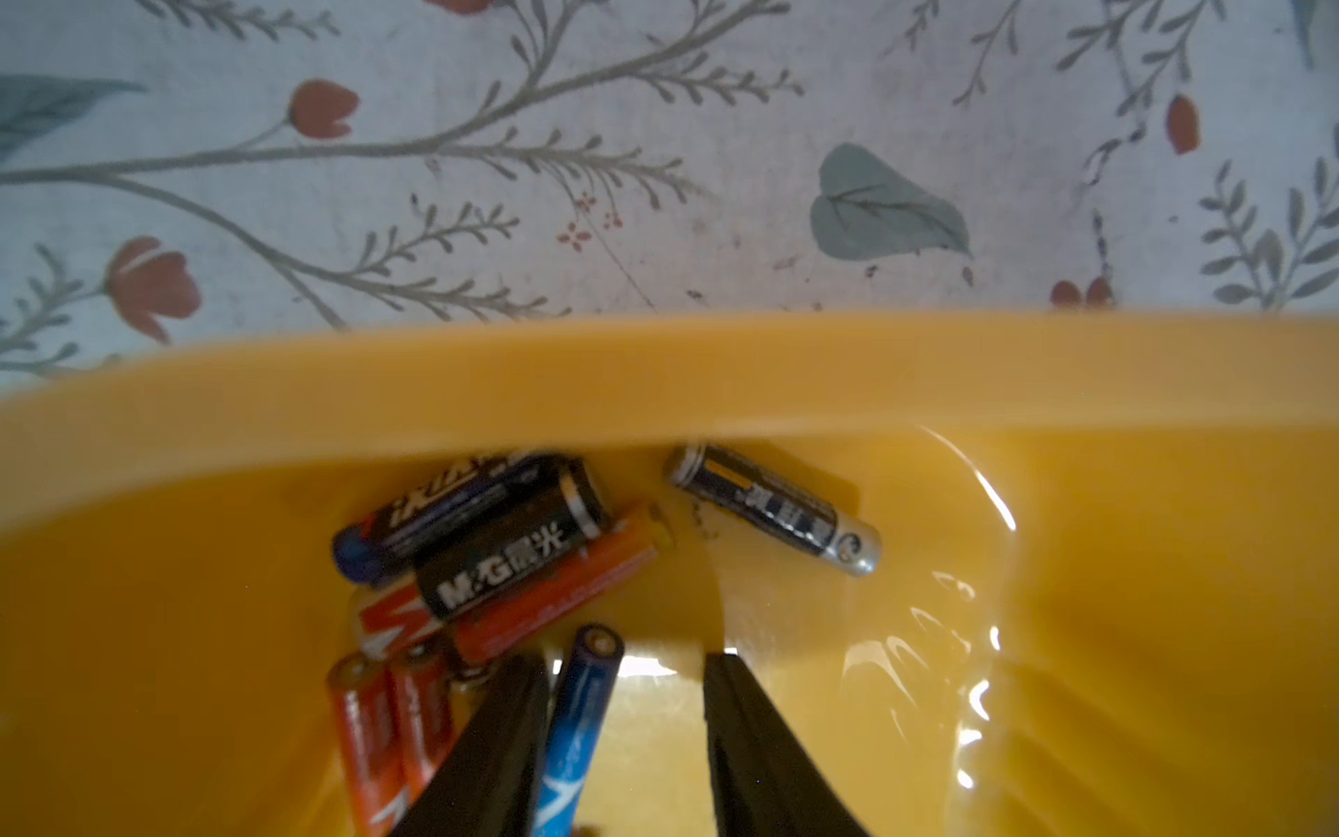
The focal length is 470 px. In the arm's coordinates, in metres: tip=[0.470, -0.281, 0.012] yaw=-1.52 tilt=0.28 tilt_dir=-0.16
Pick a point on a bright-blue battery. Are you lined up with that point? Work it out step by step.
Bright-blue battery: at (580, 732)
Going straight down, the gripper lands at: (640, 678)
Error right in the picture ≈ -0.011 m
Error up in the picture ≈ -0.003 m
Picture right, in the arm's axes = (cos(yaw), sin(yaw)) = (cos(-1.52), sin(-1.52)) = (0.051, -0.999)
Picture up, in the arm's axes = (-sin(yaw), cos(yaw)) = (0.999, 0.051)
Move = error right × picture right + error up × picture up = -0.011 × (0.051, -0.999) + (-0.003) × (0.999, 0.051) = (-0.004, 0.011) m
Goal = tip + move = (0.470, -0.281) + (-0.004, 0.011) = (0.466, -0.270) m
Length of the move = √((-0.004)² + 0.011²) = 0.012 m
Lined up (within 0.02 m)? 0.012 < 0.02, so yes
